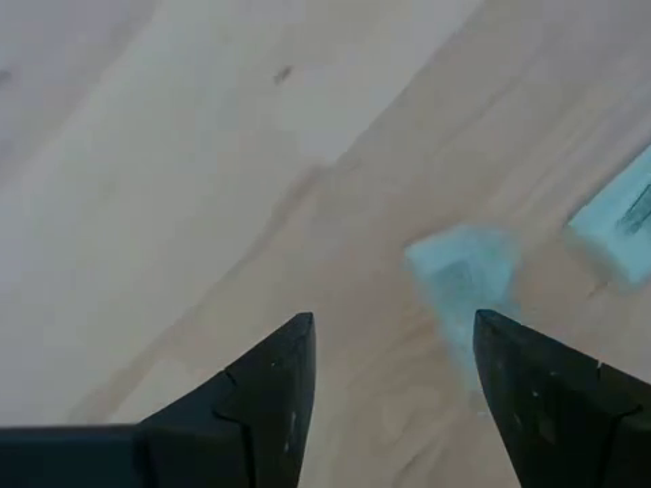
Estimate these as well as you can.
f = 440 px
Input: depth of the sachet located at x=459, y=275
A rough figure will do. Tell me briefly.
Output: Its depth is about 15 cm.
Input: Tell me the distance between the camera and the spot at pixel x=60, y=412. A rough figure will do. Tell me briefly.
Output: Around 18 cm.
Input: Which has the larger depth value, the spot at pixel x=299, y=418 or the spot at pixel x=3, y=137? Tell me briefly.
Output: It's the spot at pixel x=3, y=137.
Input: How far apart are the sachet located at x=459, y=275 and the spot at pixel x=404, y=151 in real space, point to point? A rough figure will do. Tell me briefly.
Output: That's roughly 5 cm.
